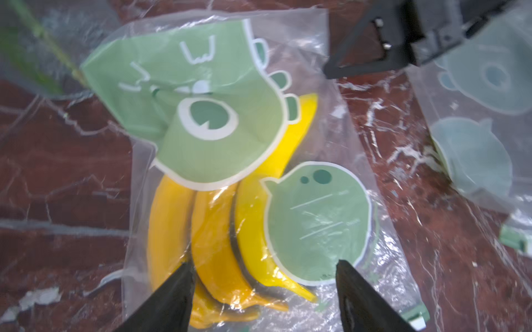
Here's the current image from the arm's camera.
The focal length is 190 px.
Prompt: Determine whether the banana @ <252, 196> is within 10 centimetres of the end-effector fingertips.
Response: yep

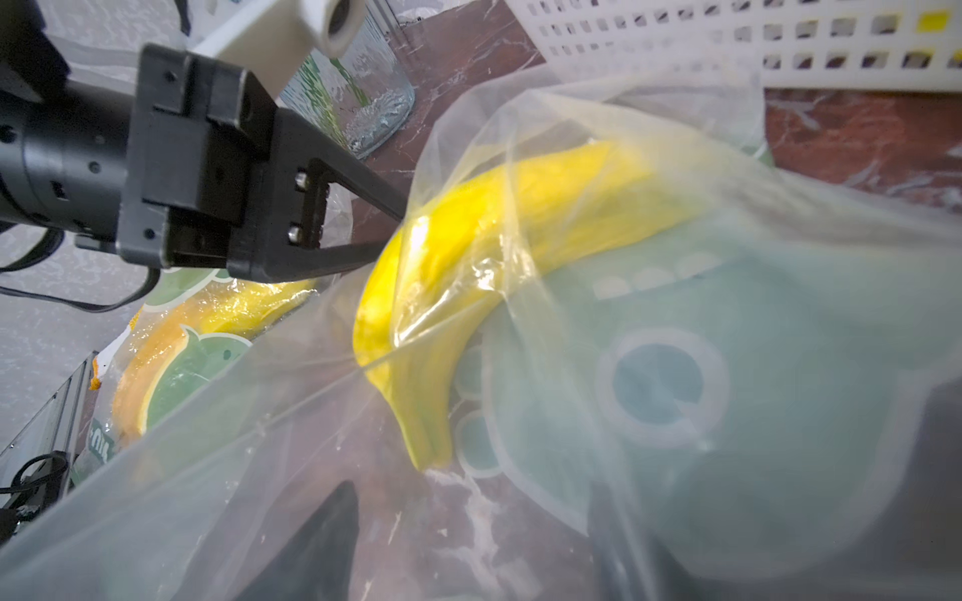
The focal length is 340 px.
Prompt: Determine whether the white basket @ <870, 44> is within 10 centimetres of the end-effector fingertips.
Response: nope

